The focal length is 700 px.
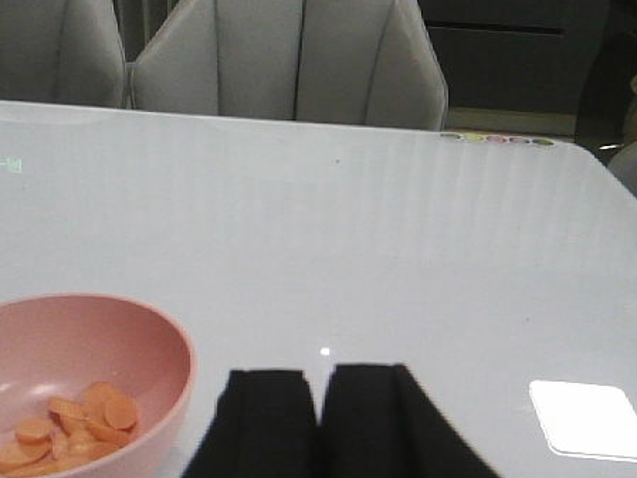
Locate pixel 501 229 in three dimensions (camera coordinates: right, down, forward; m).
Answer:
(0.164, -0.009, 0.632)

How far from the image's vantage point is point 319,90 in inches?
44.36

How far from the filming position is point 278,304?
0.488 meters

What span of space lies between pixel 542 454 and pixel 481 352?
3.59 inches

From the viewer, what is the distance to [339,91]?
111.3 cm

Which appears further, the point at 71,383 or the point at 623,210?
the point at 623,210

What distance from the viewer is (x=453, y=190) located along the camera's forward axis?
70.1cm

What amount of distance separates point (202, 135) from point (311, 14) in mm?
420

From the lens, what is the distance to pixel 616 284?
0.555 m

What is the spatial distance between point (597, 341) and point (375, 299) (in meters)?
0.152

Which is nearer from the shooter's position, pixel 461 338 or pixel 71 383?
pixel 71 383

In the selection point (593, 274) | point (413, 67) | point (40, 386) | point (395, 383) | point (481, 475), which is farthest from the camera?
point (413, 67)

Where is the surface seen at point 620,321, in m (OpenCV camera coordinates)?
(0.214, 0.058, 0.505)

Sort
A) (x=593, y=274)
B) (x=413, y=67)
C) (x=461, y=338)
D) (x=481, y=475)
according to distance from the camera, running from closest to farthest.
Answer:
(x=481, y=475) → (x=461, y=338) → (x=593, y=274) → (x=413, y=67)

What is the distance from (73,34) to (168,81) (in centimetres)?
16.6

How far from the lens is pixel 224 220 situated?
603mm

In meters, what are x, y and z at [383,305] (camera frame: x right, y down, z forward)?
(0.046, 0.047, 0.497)

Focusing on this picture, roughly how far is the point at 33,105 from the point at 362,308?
567 mm

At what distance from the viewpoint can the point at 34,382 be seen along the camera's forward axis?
366 mm

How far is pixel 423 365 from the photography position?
438 mm

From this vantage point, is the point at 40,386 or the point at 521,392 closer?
the point at 40,386

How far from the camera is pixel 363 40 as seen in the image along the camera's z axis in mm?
1088

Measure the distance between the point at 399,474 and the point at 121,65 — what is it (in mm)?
1031
